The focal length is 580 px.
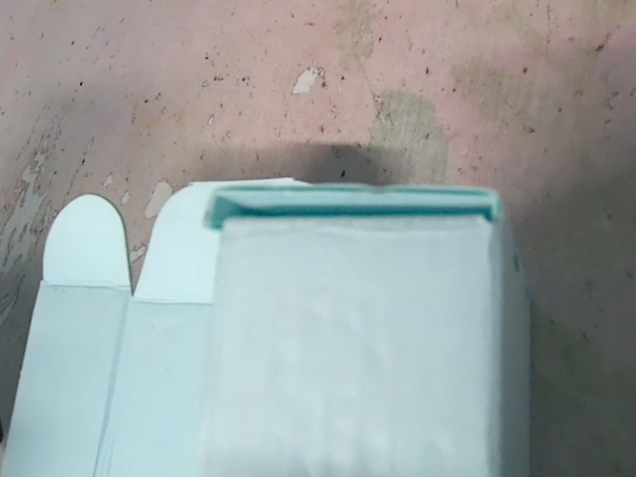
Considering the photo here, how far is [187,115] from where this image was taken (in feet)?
0.977

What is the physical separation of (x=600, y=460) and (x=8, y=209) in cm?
39.8

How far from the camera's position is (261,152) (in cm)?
25.3

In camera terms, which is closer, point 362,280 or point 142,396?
point 362,280

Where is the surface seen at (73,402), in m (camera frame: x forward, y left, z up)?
(0.220, 0.083, -0.052)

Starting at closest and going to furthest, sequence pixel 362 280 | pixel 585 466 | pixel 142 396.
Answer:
pixel 362 280
pixel 585 466
pixel 142 396

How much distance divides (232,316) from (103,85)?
12.77 inches

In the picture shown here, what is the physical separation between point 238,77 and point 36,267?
0.184m

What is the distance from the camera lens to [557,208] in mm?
159

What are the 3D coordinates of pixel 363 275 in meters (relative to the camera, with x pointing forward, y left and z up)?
(0.074, -0.006, -0.004)

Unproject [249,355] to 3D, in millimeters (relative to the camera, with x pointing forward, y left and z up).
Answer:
(77, 8, -14)

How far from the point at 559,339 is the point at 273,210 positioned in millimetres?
104

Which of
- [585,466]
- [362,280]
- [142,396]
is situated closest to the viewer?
[362,280]

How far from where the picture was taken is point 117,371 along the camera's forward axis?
0.707ft

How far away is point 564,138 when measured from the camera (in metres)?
0.161

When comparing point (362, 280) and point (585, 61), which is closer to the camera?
point (362, 280)

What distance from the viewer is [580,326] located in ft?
0.490

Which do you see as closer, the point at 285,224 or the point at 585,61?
the point at 285,224

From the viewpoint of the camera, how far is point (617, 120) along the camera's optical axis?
0.151m

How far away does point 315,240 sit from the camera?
77 millimetres

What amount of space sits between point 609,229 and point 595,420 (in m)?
0.046

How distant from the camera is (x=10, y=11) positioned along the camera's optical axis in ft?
1.664
